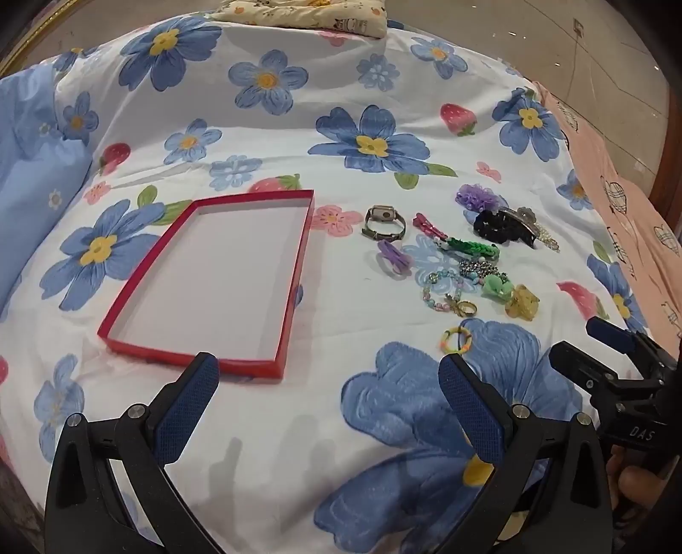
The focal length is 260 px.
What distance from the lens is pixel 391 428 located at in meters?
0.148

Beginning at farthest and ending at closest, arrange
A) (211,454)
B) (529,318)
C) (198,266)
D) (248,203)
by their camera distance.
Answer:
1. (248,203)
2. (198,266)
3. (529,318)
4. (211,454)

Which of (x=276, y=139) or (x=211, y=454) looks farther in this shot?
(x=276, y=139)

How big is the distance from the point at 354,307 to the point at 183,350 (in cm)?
17.3

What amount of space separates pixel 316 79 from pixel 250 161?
0.878 feet

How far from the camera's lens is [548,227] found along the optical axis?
404 mm

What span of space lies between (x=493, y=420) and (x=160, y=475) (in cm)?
9.5

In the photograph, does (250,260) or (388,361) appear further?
(250,260)

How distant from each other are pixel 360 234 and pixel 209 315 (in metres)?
0.215

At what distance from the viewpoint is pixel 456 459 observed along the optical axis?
13.8cm

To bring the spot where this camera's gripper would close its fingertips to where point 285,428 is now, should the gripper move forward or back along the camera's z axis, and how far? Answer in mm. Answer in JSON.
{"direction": "forward", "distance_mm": 28}

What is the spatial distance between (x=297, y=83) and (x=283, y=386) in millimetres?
616

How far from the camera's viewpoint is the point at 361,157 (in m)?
0.513

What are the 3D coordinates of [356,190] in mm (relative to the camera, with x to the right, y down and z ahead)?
(46, -150, 422)

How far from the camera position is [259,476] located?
126 mm

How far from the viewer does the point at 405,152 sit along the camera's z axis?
1.806 feet

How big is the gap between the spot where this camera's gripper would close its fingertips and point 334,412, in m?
0.073

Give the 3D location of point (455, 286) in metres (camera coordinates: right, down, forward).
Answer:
(0.148, 0.007, 0.283)

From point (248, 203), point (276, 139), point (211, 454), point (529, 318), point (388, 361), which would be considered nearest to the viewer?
point (211, 454)

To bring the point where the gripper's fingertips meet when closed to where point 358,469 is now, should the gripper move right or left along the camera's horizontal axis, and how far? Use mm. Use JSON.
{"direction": "right", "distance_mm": 19}

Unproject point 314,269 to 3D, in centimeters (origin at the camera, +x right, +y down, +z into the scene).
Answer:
(-1.6, -1.2, 29.7)

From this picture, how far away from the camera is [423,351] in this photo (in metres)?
0.212

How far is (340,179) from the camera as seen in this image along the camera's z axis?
0.447 metres

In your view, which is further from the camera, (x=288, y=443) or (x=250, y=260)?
(x=250, y=260)

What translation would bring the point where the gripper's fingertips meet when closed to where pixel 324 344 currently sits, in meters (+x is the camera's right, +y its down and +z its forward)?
(-0.004, 0.021, 0.093)

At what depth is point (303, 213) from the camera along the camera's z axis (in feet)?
1.263

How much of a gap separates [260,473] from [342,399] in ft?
0.265
